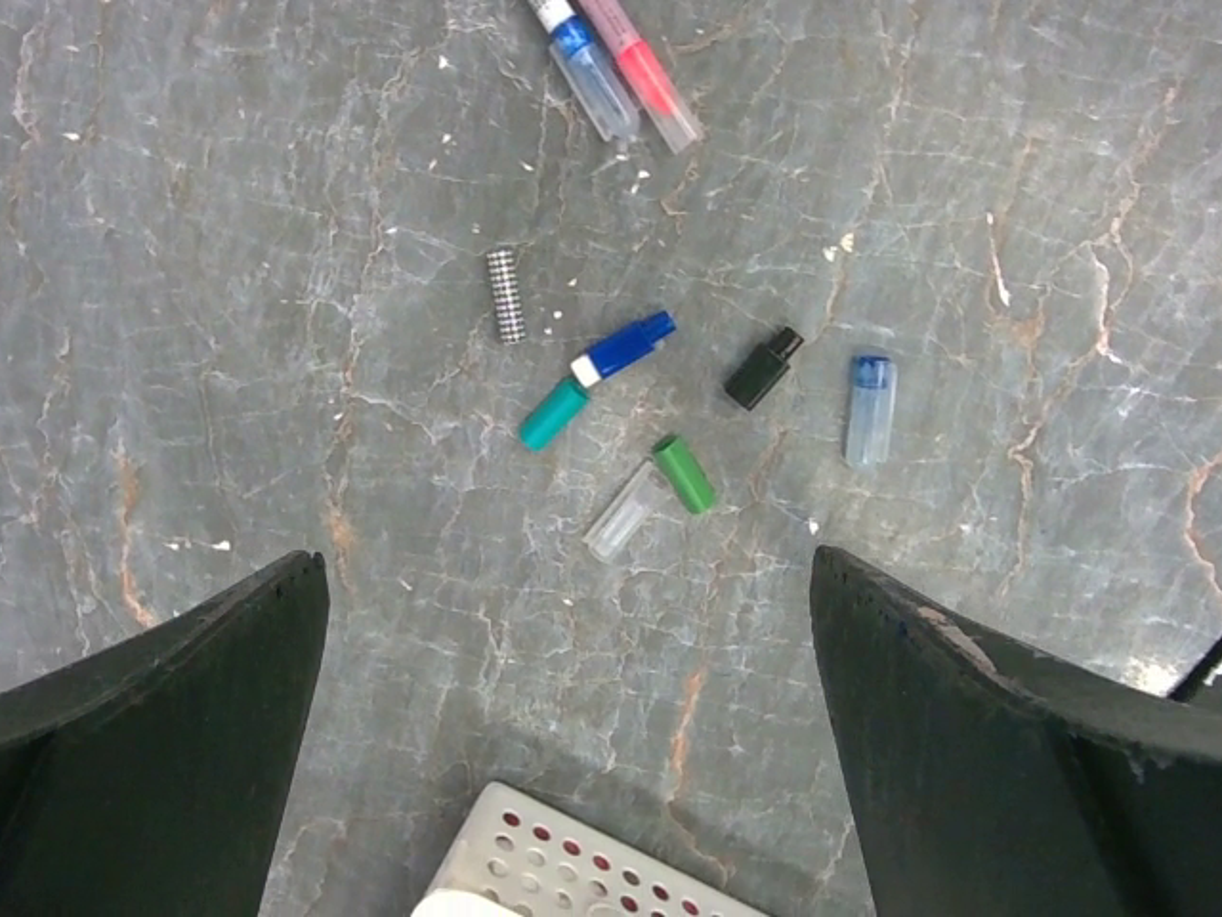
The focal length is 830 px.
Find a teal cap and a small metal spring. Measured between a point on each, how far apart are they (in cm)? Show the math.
Teal cap: pixel (548, 419), depth ~ 32.3 cm
Small metal spring: pixel (505, 258), depth ~ 31.0 cm
Gap across the image ~ 6.2 cm
Depth gap = 32.3 - 31.0 = 1.3 cm
Total distance = sqrt(gap across the image**2 + depth gap**2) = sqrt(6.2**2 + 1.3**2) = 6.3 cm
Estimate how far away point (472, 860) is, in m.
0.33
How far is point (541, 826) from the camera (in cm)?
36.5
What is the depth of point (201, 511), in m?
0.37
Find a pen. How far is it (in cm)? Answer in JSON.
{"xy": [638, 65], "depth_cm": 28.5}
